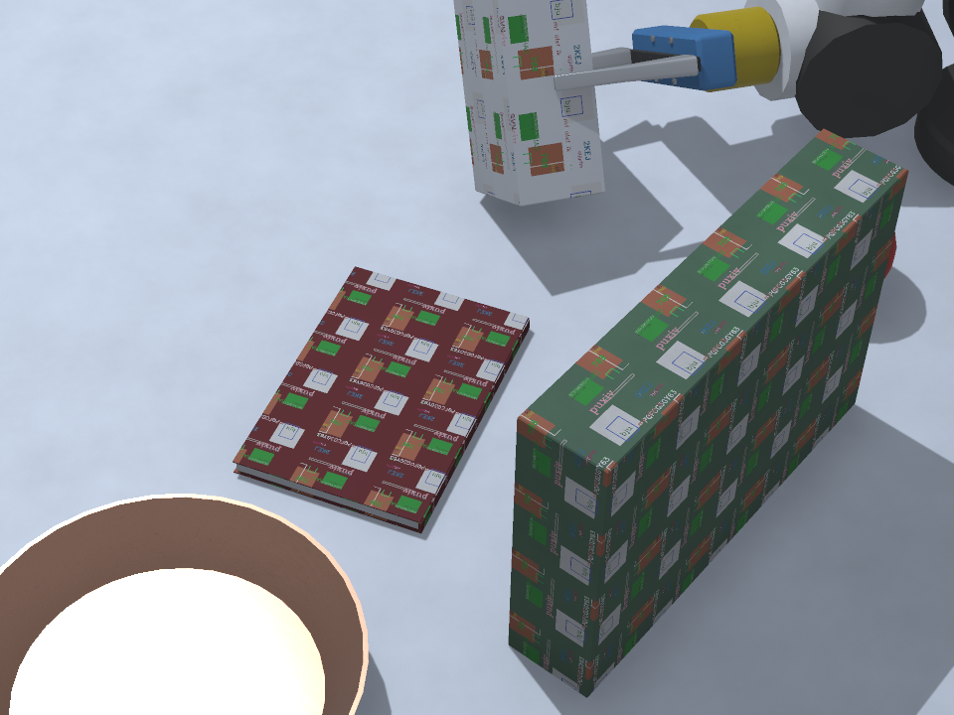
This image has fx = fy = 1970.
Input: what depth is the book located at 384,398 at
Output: roughly 1.31 metres
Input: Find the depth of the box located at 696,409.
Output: roughly 1.08 metres
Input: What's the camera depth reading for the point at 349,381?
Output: roughly 1.32 metres
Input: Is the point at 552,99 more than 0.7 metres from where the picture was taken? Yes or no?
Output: yes
